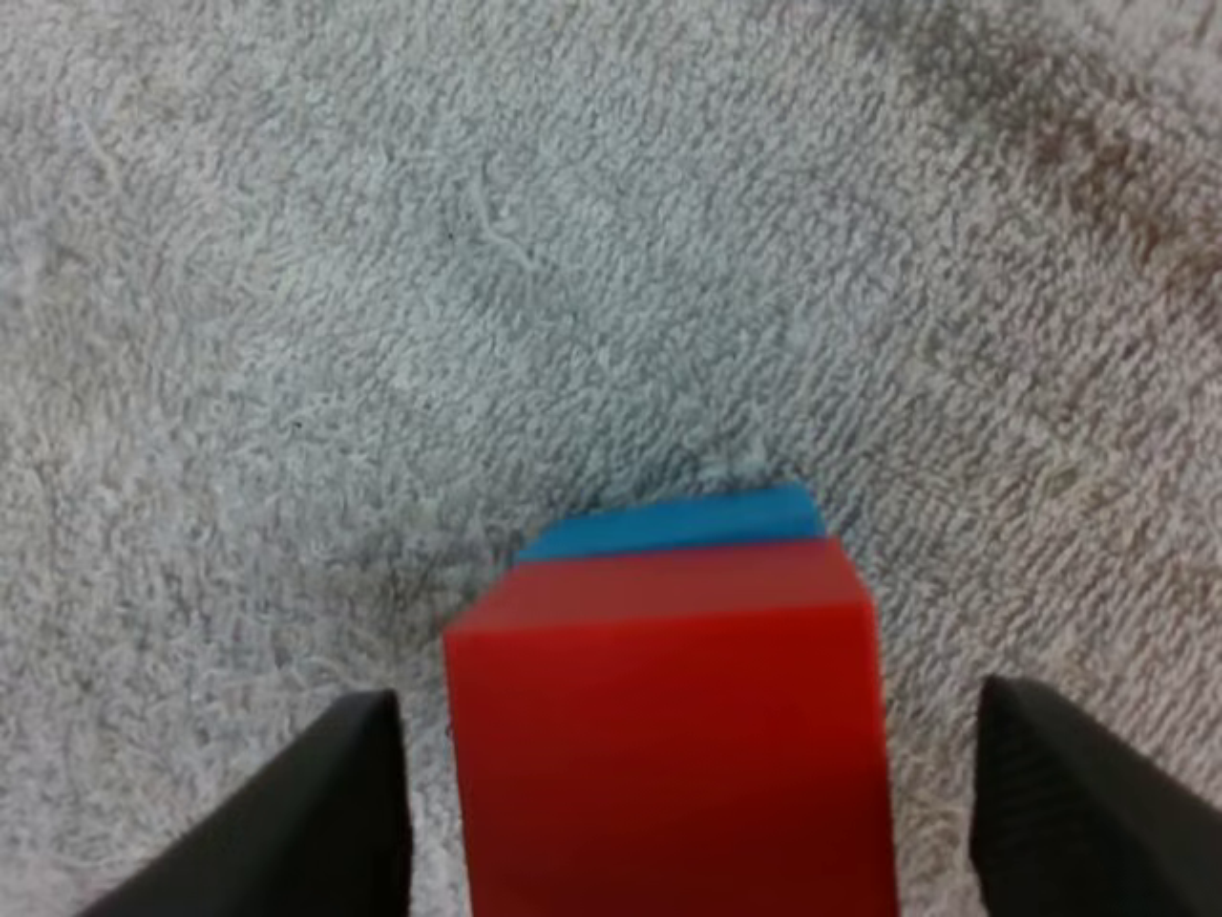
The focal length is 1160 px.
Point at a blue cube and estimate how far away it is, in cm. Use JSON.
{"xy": [669, 522], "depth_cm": 15.3}
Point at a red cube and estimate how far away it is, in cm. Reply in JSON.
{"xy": [669, 747], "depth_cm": 10.3}
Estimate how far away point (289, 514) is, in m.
0.18
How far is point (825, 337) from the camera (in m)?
0.17
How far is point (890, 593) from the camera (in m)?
0.17
